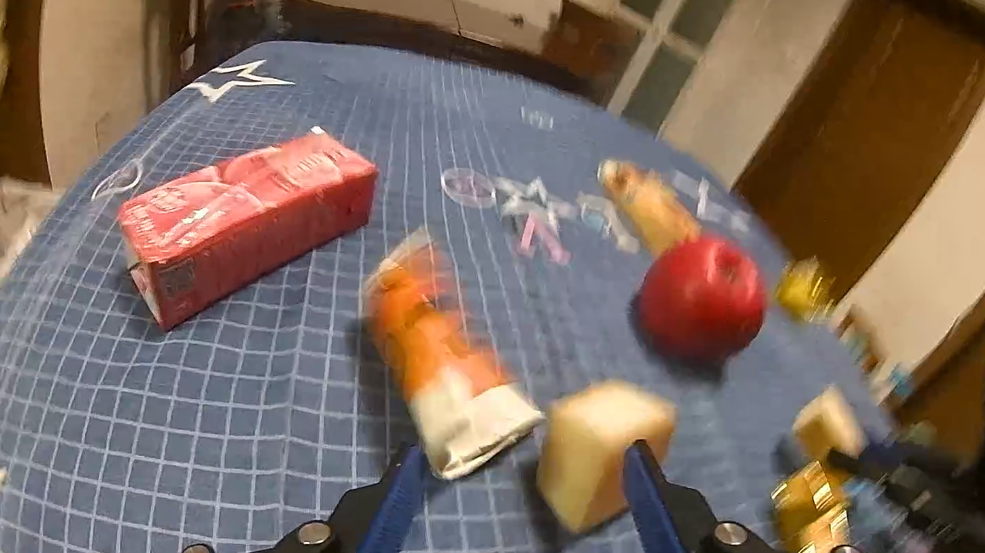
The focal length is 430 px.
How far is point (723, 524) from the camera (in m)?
0.07
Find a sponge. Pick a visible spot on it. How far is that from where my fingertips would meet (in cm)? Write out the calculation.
Where the fingertips would meet: pixel (522, 450), depth ≈ 13.1 cm
Sponge: pixel (591, 425), depth ≈ 13.4 cm
Ahead = object depth − fingertip depth = 13.4 − 13.1 = 0.3 cm
Right of the fingertips ≈ 2.2 cm
Down from the fingertips ≈ -0.7 cm
Distance = √(ahead² + right² + down²) = √(0.3² + 2.2² + (-0.7)²) = 2.3 cm
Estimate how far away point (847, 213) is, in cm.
146.4
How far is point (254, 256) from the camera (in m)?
0.16
